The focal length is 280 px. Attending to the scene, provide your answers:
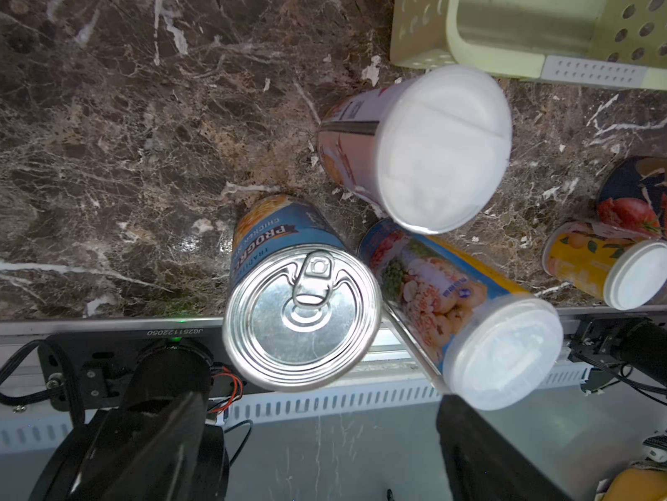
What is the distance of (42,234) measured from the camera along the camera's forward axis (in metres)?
0.191

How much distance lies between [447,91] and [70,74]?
0.222 m

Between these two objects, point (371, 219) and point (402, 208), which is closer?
point (402, 208)

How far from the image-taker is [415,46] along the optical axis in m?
0.178

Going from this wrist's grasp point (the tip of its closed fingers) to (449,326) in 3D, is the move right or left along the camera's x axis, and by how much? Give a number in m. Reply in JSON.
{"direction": "right", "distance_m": 0.066}

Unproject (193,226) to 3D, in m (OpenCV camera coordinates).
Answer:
(-0.113, -0.018, 0.219)

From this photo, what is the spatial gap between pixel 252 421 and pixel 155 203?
0.684 feet

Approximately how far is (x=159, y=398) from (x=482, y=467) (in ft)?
0.706

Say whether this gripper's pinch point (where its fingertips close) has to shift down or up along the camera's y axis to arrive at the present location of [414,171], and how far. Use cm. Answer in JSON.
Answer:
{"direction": "up", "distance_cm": 8.2}

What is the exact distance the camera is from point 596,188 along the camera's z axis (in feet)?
1.068

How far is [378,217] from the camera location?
0.865 feet

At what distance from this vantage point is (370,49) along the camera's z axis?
0.211m

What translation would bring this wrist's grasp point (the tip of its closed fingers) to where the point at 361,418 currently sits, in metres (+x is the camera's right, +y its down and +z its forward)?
(0.039, 0.144, 0.253)

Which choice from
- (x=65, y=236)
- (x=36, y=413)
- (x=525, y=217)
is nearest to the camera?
(x=65, y=236)

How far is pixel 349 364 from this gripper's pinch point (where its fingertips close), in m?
0.074

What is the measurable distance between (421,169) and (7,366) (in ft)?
0.978

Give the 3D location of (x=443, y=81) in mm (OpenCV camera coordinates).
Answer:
(44, -63, 114)

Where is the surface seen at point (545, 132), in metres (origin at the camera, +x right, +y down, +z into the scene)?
(0.203, -0.107, 0.281)

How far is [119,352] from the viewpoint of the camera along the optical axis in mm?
227

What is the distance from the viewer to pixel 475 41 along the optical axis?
231 mm

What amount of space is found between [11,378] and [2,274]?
3.50 inches

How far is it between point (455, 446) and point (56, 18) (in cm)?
28.4

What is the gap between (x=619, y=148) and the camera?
0.313 m

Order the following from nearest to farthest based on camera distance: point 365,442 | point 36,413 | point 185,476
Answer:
point 185,476 → point 36,413 → point 365,442

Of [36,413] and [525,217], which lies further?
[525,217]

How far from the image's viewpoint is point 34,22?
155mm

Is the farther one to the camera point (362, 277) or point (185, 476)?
point (362, 277)
